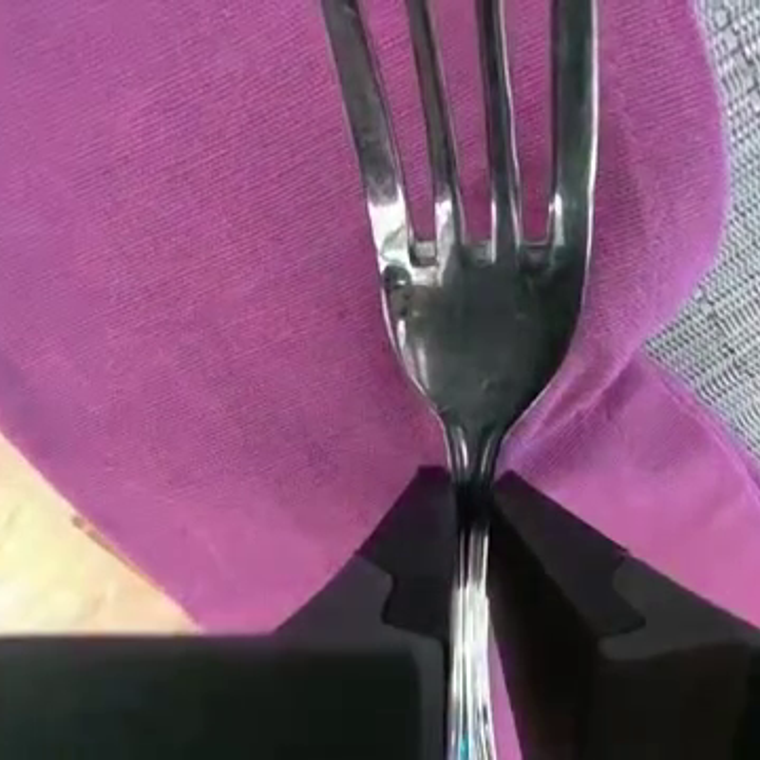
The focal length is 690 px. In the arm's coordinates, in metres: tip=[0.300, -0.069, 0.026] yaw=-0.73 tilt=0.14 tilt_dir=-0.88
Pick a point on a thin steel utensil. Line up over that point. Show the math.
Thin steel utensil: at (482, 296)
Where the gripper would land: (445, 429)
Error right in the image: about 0.001 m
Error up in the image: about 0.033 m
Image right, in the arm's axes = (cos(yaw), sin(yaw)) = (cos(-0.73), sin(-0.73)) = (0.745, -0.667)
Image up, in the arm's axes = (-sin(yaw), cos(yaw)) = (0.667, 0.745)
Move = error right * image right + error up * image up = 0.001 * (0.745, -0.667) + 0.033 * (0.667, 0.745) = (0.023, 0.024) m
New position = tip + move = (0.300, -0.069) + (0.023, 0.024) = (0.323, -0.045) m
Length of the move = sqrt(0.023^2 + 0.024^2) = 0.033 m
Lined up already (within 0.02 m)? 0.033 >= 0.02, so no
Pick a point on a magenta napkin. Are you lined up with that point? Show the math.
Magenta napkin: at (60, 165)
Where the gripper would land: (445, 429)
Error right in the image: about -0.062 m
Error up in the image: about 0.052 m
Image right, in the arm's axes = (cos(yaw), sin(yaw)) = (cos(-0.73), sin(-0.73)) = (0.745, -0.667)
Image up, in the arm's axes = (-sin(yaw), cos(yaw)) = (0.667, 0.745)
Move = error right * image right + error up * image up = -0.062 * (0.745, -0.667) + 0.052 * (0.667, 0.745) = (-0.012, 0.080) m
New position = tip + move = (0.300, -0.069) + (-0.012, 0.080) = (0.288, 0.011) m
Length of the move = sqrt((-0.012)^2 + 0.080^2) = 0.081 m
Lined up (within 0.02 m)? 0.081 >= 0.02, so no
